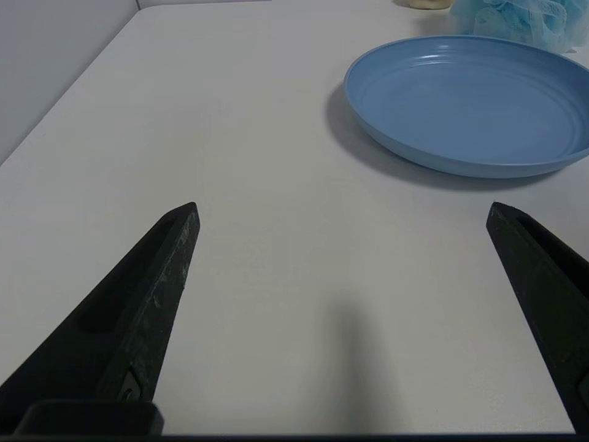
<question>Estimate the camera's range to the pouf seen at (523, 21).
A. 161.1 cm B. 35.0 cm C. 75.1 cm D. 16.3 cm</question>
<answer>B.</answer>
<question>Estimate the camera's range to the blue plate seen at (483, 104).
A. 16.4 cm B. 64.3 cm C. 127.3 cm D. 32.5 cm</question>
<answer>D.</answer>
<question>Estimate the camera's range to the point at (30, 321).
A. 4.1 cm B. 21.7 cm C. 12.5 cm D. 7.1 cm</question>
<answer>B.</answer>
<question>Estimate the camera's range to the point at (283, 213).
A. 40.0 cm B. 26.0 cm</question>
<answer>B.</answer>
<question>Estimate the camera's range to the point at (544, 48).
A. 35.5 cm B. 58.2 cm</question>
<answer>A.</answer>
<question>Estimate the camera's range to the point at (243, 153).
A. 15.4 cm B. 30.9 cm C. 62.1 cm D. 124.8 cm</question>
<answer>B.</answer>
